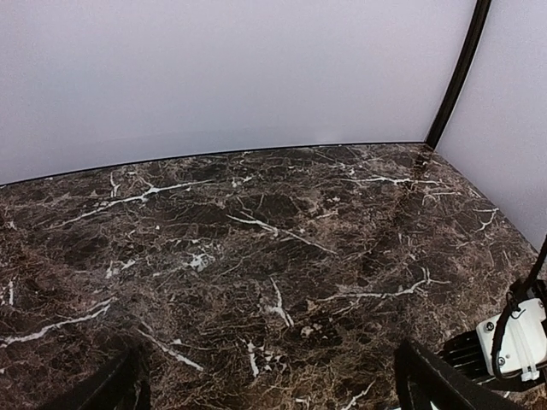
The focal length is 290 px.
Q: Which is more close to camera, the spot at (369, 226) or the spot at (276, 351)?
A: The spot at (276, 351)
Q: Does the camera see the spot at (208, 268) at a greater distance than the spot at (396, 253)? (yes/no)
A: No
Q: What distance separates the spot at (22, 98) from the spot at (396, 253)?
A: Roughly 26.6in
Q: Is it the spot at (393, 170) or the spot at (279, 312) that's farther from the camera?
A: The spot at (393, 170)
